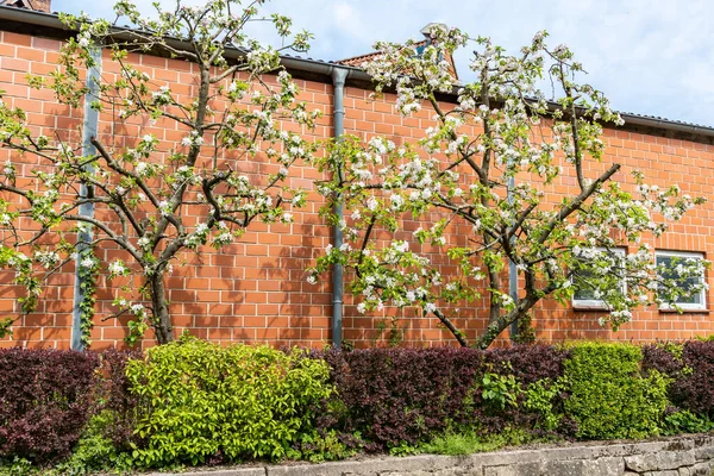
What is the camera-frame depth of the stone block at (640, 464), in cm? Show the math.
Edge pixels: (624, 463), (656, 460)
Actual size parallel to the image plane ≈ 33.8 cm
Size in the image = √((656 − 624)² + (463 − 460)²) = 32 px
Focal length ≈ 640 px
Depth = focal length × actual size / size in the image = 640 × 33.8 / 32 = 676.0 cm
